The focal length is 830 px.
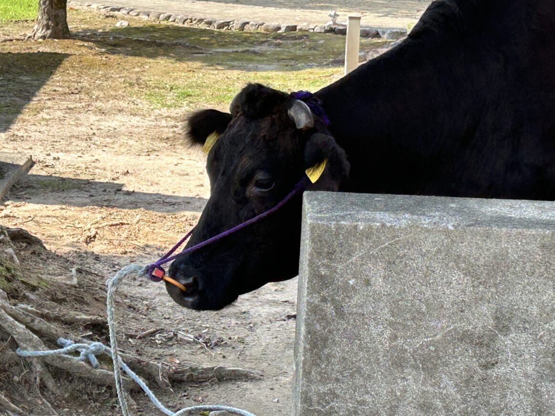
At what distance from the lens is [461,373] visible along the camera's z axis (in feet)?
6.83

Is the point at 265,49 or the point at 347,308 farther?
the point at 265,49

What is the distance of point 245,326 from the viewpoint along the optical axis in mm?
4681

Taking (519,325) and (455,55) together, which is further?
(455,55)

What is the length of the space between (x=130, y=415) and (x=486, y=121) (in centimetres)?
201

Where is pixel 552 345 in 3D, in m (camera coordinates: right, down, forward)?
(0.68, 0.34, 2.05)

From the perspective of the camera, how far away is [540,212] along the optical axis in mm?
2192

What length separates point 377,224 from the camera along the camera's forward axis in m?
2.02

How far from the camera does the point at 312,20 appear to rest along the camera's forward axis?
714 inches

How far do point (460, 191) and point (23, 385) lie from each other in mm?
2055

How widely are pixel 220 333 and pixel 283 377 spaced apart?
2.08 ft

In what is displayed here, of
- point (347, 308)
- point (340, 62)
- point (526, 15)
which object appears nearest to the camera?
point (347, 308)

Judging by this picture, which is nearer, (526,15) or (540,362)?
(540,362)

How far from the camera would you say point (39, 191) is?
688cm

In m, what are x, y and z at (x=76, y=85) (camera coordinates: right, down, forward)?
(-2.70, -1.65, 11.10)

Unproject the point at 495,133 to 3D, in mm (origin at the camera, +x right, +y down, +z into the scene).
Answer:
(946, -324, 3590)

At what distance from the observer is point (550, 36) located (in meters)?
3.62

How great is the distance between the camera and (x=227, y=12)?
1919cm

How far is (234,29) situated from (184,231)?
1151 cm

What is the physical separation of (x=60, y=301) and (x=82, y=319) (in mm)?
329

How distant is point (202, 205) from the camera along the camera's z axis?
6.77m

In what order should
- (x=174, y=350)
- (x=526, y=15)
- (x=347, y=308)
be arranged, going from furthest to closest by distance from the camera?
1. (x=174, y=350)
2. (x=526, y=15)
3. (x=347, y=308)

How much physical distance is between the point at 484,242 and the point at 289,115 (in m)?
1.28
